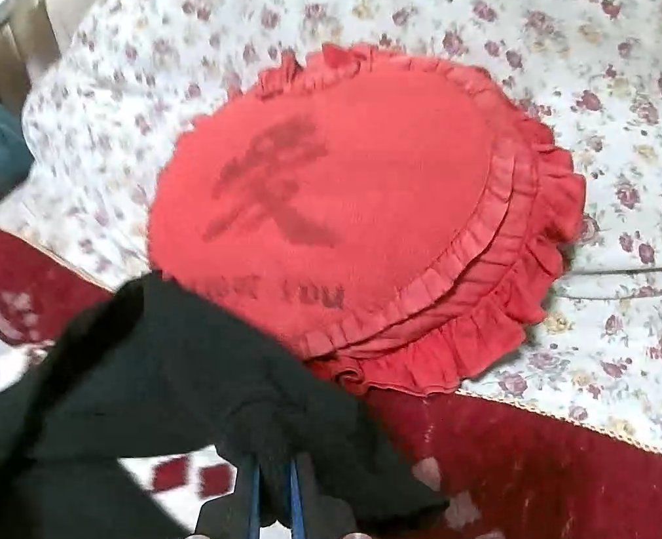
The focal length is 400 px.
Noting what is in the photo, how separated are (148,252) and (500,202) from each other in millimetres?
324

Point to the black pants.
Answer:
(158,370)

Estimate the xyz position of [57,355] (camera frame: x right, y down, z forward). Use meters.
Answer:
(-0.214, 0.059, 0.259)

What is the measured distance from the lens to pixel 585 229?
0.335 metres

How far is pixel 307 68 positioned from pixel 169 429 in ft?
1.268

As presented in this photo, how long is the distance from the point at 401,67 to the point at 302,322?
0.802 feet

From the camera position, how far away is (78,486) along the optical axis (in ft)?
0.660

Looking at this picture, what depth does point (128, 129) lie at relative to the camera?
568 mm

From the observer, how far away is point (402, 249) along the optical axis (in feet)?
0.910

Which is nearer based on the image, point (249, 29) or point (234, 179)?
point (234, 179)

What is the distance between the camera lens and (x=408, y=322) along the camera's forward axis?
0.901 ft

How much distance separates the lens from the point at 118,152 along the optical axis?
562mm

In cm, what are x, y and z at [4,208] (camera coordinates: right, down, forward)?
(-67.5, -17.6, 65.3)

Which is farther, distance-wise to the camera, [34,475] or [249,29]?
[249,29]

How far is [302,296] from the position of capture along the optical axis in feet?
0.935

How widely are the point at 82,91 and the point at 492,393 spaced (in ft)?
2.617

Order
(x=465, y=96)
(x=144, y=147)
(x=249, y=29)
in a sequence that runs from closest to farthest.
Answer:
(x=465, y=96) → (x=249, y=29) → (x=144, y=147)

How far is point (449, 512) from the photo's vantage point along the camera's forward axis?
0.178 m
